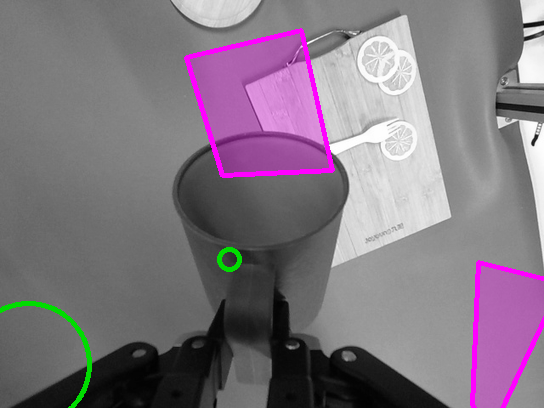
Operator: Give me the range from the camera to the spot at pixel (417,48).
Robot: Approx. 46.4 cm.
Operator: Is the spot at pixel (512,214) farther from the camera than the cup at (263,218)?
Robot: Yes.
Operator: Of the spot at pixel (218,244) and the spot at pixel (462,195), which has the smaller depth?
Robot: The spot at pixel (218,244).
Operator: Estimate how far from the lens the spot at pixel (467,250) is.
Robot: Approx. 60.5 cm.
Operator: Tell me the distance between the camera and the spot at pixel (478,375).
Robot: Approx. 73.3 cm.
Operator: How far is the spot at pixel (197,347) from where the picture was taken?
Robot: Approx. 11.6 cm.
